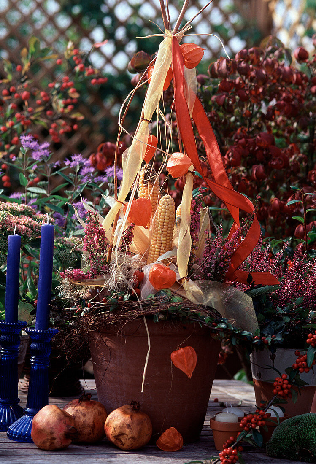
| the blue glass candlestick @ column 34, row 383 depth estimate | 4 feet |
